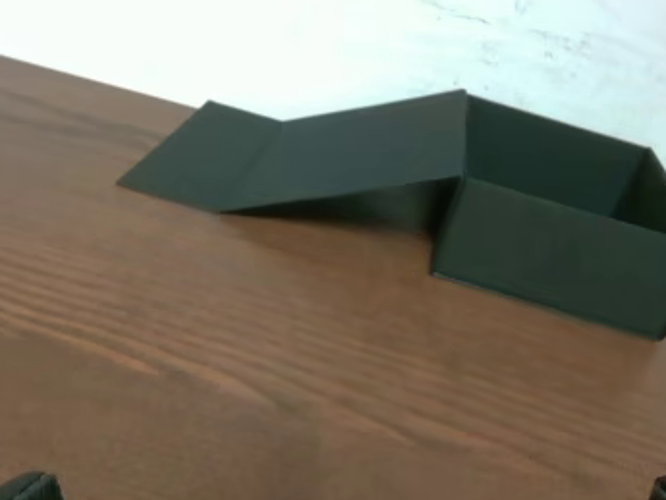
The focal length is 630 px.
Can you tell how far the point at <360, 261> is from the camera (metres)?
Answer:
It's roughly 0.460 m from the lens.
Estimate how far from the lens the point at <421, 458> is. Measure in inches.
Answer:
I'd say 12.4 in.
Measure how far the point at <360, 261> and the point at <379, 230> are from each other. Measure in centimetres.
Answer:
It's about 5.1 cm.
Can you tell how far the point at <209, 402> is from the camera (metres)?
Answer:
0.318 m or so.
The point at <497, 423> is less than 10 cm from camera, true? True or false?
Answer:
false
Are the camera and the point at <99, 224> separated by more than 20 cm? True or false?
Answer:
true
